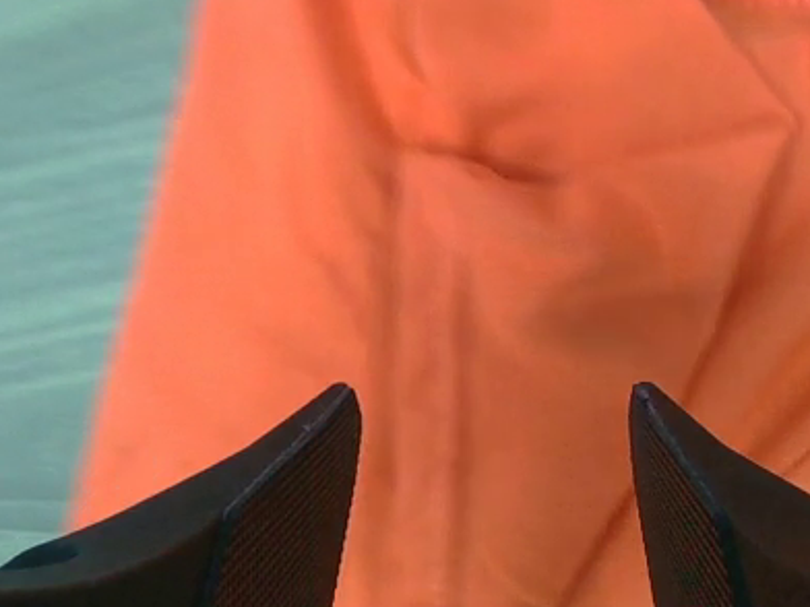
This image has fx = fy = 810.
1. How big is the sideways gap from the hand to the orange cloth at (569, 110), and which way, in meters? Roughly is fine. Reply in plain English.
Taken left-right from the claw, the orange cloth at (569, 110) is located 0.02 m right.
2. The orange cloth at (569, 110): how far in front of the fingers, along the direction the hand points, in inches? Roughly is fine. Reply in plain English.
Along where the gripper points, the separation between its tips and the orange cloth at (569, 110) is 3 in.
